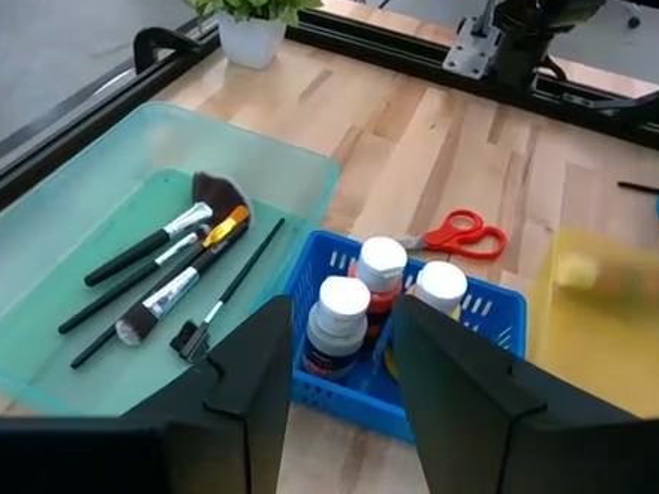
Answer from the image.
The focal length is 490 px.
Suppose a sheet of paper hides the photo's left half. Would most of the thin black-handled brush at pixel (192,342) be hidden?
Yes.

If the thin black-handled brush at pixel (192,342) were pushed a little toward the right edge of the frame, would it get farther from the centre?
No.

